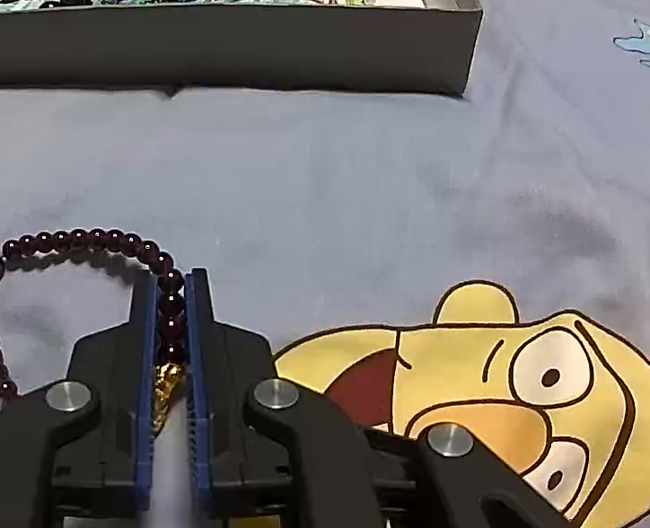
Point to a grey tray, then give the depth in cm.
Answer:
(154, 61), 19.0 cm

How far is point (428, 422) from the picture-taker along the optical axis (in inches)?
4.98

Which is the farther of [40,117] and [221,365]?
[40,117]

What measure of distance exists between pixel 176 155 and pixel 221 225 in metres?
0.03

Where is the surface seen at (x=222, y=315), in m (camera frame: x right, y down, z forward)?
(-0.025, 0.013, 0.133)

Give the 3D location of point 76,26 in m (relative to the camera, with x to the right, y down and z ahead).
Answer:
(-0.090, -0.088, 0.176)

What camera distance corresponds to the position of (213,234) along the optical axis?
0.15 meters

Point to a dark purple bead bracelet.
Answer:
(29, 268)

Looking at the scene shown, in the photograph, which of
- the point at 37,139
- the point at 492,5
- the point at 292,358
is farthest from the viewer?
the point at 492,5

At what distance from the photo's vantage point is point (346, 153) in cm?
17.1

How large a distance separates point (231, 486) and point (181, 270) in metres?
0.08

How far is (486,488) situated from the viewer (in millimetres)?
70

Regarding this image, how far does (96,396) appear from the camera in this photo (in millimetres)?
77

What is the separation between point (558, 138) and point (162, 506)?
0.17 meters

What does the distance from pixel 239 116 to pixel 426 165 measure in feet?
0.22

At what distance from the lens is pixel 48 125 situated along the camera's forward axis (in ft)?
0.57

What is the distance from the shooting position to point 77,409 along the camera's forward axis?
7.4cm

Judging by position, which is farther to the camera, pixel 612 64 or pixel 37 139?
pixel 612 64

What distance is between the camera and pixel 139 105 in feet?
0.61
